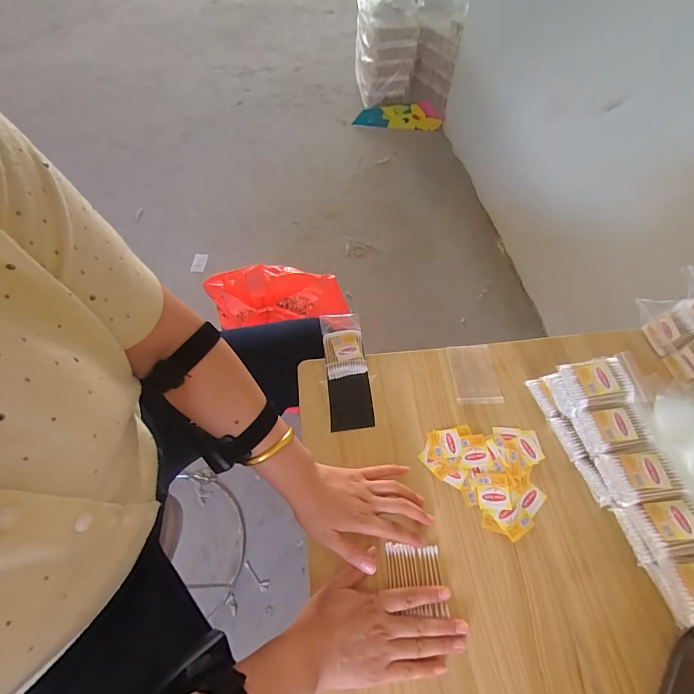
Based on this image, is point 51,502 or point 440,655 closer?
point 51,502

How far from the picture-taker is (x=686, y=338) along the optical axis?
0.55m

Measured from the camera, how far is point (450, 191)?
63.23 inches

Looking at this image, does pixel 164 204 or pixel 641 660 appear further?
pixel 164 204

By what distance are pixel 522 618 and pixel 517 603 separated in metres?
0.01

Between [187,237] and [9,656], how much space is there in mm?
1478

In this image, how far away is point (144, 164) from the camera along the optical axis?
68.04 inches

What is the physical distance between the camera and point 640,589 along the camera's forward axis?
43.7cm

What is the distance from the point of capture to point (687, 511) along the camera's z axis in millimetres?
418

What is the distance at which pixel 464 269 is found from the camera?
1.44 metres

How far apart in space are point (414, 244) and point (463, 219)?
261 mm

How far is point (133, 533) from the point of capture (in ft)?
0.96

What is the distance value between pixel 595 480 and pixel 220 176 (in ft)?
5.56

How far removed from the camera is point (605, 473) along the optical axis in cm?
45.9

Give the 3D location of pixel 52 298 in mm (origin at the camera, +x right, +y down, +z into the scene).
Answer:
(-168, -28, 211)

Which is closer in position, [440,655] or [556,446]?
[440,655]

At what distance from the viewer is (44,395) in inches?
7.66

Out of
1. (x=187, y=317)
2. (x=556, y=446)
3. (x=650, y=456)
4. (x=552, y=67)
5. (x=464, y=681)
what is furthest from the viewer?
(x=552, y=67)

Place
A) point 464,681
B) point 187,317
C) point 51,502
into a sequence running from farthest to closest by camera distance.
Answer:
point 464,681, point 187,317, point 51,502

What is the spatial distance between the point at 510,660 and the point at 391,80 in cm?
231.5

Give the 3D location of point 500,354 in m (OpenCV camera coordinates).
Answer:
(0.247, 0.011, 0.609)

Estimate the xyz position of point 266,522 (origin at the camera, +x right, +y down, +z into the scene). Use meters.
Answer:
(-0.203, 0.440, 0.945)

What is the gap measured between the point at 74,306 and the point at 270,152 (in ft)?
5.82
